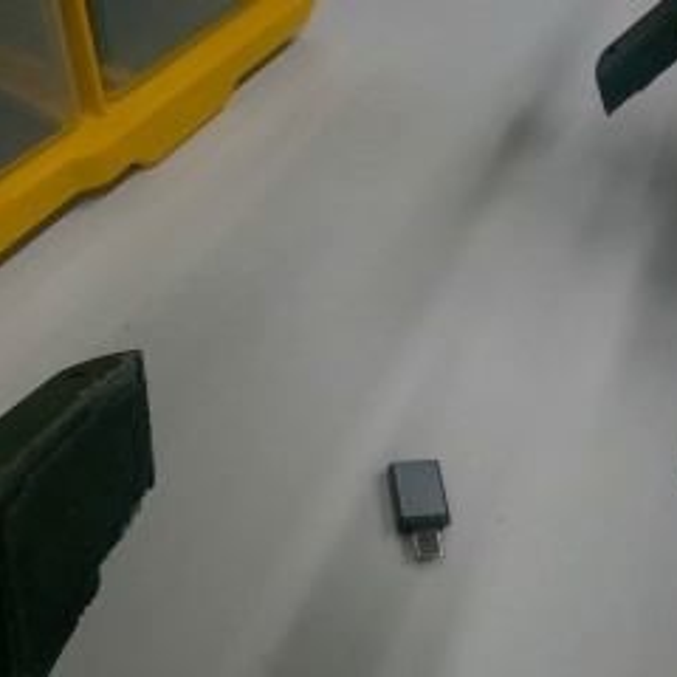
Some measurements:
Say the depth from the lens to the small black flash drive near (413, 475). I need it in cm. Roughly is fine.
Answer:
roughly 17 centimeters
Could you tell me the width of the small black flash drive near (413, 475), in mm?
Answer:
roughly 14 millimeters
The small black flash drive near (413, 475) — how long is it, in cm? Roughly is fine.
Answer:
roughly 3 centimeters
